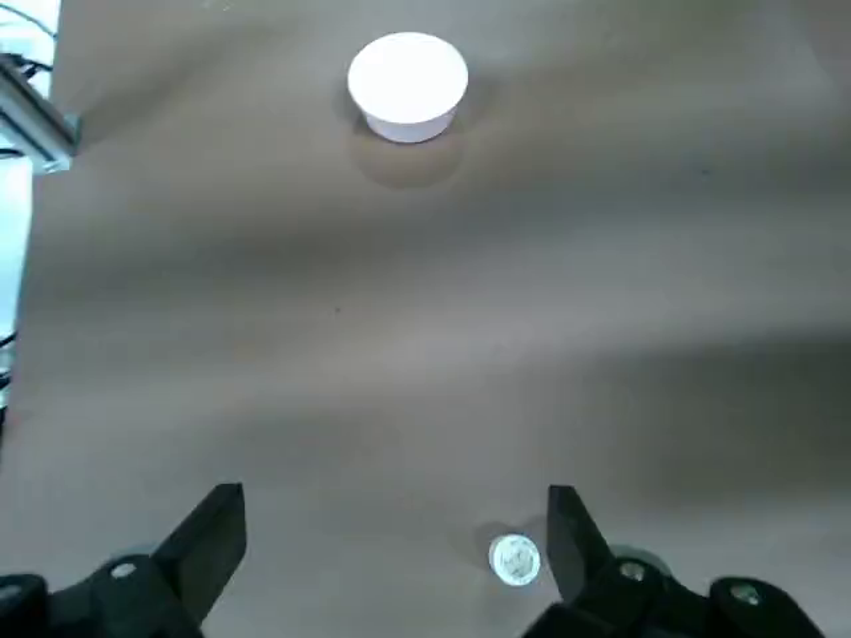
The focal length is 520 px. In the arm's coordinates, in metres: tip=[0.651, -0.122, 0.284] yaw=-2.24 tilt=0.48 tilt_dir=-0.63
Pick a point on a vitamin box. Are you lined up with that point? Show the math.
Vitamin box: at (515, 560)
Where the gripper would land: (429, 508)
Error right in the image: about 0.063 m
Error up in the image: about -0.036 m
Image right, in the arm's axes = (cos(yaw), sin(yaw)) = (cos(-2.24), sin(-2.24)) = (-0.620, -0.784)
Image up, in the arm's axes = (-sin(yaw), cos(yaw)) = (0.784, -0.620)
Move = error right * image right + error up * image up = 0.063 * (-0.620, -0.784) + (-0.036) * (0.784, -0.620) = (-0.067, -0.027) m
Target = tip + move = (0.651, -0.122) + (-0.067, -0.027) = (0.584, -0.149) m
Distance to move = sqrt((-0.067)^2 + (-0.027)^2) = 0.072 m
Lined up (within 0.02 m)? 0.072 >= 0.02, so no
